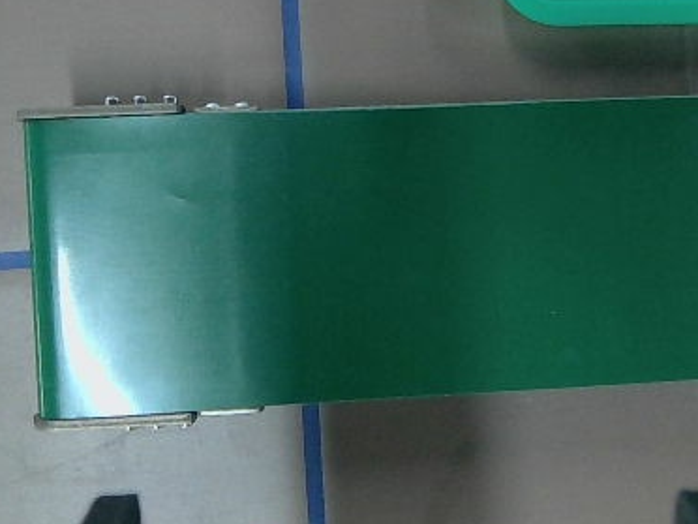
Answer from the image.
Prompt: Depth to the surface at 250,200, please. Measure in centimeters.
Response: 43.4 cm

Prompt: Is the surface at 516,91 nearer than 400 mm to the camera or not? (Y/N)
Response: N

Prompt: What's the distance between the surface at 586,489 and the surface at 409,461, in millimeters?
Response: 110 mm

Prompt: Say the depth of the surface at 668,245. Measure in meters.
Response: 0.453 m

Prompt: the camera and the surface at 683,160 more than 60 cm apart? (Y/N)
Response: N

